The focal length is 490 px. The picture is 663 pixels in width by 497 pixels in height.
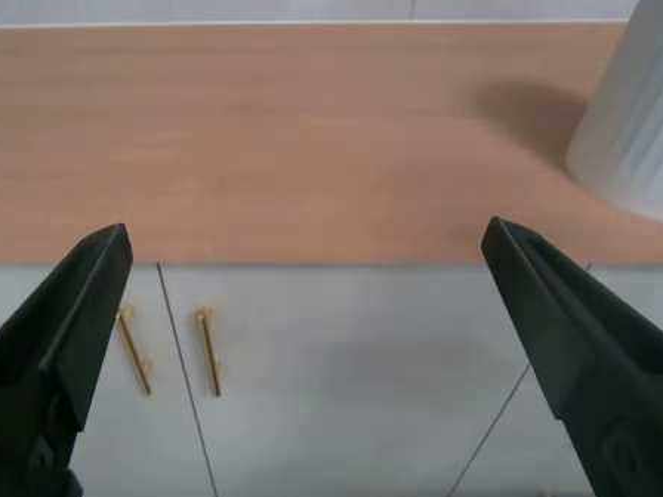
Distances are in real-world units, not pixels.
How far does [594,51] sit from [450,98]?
328 millimetres

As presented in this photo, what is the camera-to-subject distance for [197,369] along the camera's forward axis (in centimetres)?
51.6

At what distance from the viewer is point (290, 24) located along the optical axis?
2.790ft

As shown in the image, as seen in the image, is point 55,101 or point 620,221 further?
point 55,101

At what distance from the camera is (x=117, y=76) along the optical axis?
63.9 centimetres

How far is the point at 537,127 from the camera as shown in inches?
23.25

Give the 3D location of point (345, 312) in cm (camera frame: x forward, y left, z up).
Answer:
(46.7, -1.1, -6.2)

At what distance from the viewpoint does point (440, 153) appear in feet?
1.738

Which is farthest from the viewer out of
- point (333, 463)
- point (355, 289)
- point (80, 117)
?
point (333, 463)

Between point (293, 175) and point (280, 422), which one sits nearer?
point (293, 175)

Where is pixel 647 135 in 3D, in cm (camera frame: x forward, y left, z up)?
(43.2, -26.0, 9.4)

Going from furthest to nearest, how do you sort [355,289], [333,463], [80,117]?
[333,463] > [80,117] > [355,289]

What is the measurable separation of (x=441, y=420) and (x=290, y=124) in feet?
1.409

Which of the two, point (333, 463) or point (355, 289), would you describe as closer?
point (355, 289)

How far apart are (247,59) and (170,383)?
1.563ft

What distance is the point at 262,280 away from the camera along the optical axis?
419 millimetres

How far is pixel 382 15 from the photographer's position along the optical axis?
34.04 inches

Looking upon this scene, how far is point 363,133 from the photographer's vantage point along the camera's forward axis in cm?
55.1

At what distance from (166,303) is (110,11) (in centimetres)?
63.3

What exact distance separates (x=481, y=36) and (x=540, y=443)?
0.655 metres

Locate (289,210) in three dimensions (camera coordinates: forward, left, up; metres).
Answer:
(0.429, 0.039, 0.033)

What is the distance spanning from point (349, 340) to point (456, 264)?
14.7cm

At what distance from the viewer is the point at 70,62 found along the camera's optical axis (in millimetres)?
668
